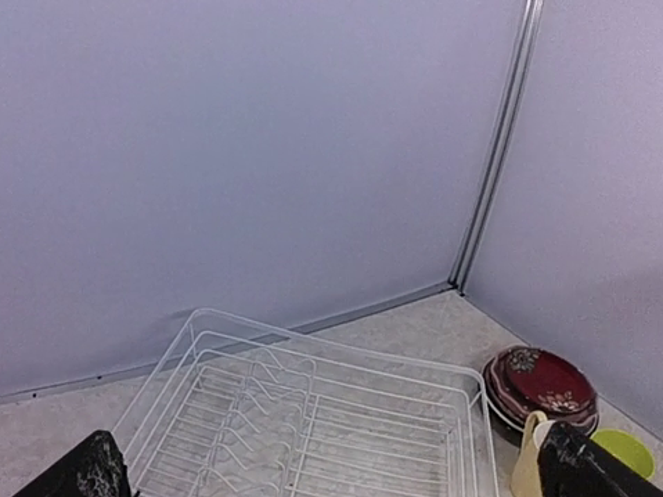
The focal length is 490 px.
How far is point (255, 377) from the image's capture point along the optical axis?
0.72 meters

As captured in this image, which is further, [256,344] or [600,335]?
[600,335]

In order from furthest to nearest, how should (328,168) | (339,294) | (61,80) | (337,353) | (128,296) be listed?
(339,294), (337,353), (328,168), (128,296), (61,80)

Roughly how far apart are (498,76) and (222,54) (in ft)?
1.91

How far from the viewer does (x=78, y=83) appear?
0.47 meters

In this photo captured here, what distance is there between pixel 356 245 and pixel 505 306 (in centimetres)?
40.7

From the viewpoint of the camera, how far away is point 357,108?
719mm

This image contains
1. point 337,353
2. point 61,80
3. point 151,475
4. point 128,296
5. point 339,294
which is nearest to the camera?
point 61,80

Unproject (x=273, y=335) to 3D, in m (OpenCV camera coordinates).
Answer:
(-0.098, 0.148, 0.817)

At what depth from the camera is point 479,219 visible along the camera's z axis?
1.04 m

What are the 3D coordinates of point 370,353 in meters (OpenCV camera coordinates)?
(0.064, 0.174, 0.795)

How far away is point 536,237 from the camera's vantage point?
3.115ft

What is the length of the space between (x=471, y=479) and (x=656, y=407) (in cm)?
45.7

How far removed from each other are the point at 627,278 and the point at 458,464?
0.47 metres

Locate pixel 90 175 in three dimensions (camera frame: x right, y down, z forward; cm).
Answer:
(-28.4, -8.4, 52.6)

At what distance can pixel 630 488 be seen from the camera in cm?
6.6

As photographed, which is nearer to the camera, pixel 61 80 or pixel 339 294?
pixel 61 80

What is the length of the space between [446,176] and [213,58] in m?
0.54

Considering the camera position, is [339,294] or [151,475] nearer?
[151,475]

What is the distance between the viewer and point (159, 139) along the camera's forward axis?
21.98 inches

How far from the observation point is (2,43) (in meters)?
0.39

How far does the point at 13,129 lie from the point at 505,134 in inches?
34.76

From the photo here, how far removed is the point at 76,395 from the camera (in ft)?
1.97
